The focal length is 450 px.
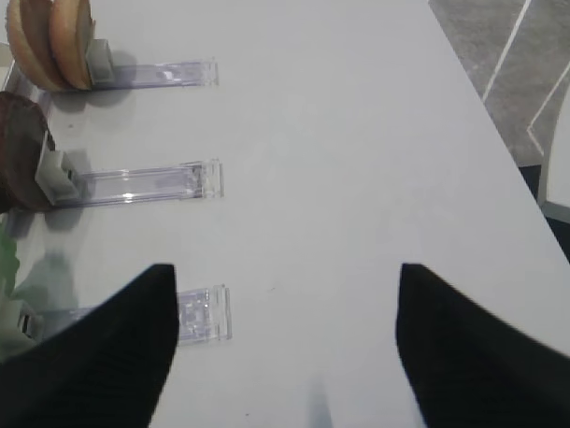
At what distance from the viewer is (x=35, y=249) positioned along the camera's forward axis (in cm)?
32.3

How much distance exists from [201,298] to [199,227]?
0.059 m

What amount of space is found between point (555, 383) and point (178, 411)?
0.809 ft

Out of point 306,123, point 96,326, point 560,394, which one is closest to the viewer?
point 560,394

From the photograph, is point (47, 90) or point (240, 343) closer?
point (240, 343)

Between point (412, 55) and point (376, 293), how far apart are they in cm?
29.5

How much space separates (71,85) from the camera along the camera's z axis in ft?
1.297

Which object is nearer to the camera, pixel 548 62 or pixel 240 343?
pixel 240 343

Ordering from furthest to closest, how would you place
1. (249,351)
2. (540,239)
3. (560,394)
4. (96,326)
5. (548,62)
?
(548,62) → (540,239) → (249,351) → (96,326) → (560,394)

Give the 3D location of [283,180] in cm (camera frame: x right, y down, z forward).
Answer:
(-0.1, -2.8, 38.0)

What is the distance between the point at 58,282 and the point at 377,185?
251mm

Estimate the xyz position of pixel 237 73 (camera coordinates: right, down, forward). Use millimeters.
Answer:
(-48, -143, 461)

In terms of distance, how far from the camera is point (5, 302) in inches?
9.76

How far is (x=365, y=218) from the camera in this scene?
0.362m

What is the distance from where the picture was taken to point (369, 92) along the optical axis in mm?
456

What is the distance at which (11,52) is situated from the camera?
0.386 m

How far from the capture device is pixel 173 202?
0.357 metres

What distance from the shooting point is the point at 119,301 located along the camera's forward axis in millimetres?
95

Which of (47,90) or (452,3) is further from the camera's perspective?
(452,3)

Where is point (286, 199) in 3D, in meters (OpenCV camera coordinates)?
(0.001, -0.012, 0.367)

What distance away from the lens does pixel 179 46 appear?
48.0 cm

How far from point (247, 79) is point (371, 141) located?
142 millimetres

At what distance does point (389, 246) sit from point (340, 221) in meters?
0.041
